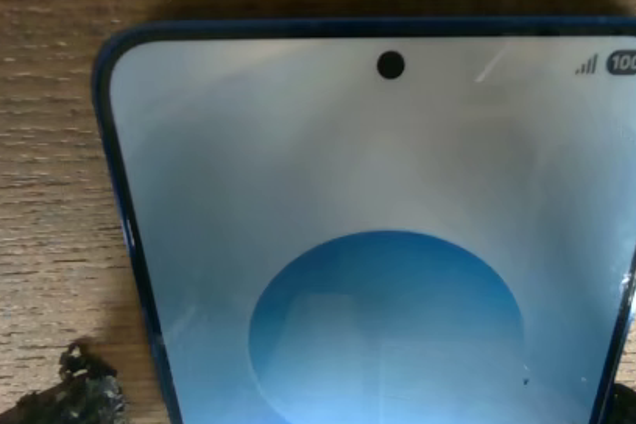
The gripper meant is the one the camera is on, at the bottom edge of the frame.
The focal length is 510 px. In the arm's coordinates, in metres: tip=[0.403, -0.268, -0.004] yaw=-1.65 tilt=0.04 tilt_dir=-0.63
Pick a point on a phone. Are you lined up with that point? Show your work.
Phone: at (388, 176)
Spot straight below the gripper: (355, 406)
Offset right in the image ≈ 0.004 m
Offset up in the image ≈ 0.047 m
Image right, in the arm's axes = (cos(yaw), sin(yaw)) = (cos(-1.65), sin(-1.65)) = (-0.079, -0.997)
Image up, in the arm's axes = (-sin(yaw), cos(yaw)) = (0.997, -0.079)
Move = offset right · image right + offset up · image up = 0.004 · (-0.079, -0.997) + 0.047 · (0.997, -0.079) = (0.047, -0.008) m
Goal = tip + move = (0.403, -0.268) + (0.047, -0.008) = (0.450, -0.276) m
Length of the move = √(0.047² + (-0.008)²) = 0.048 m
Lined up (within 0.02 m)? 0.048 ≥ 0.02, so no
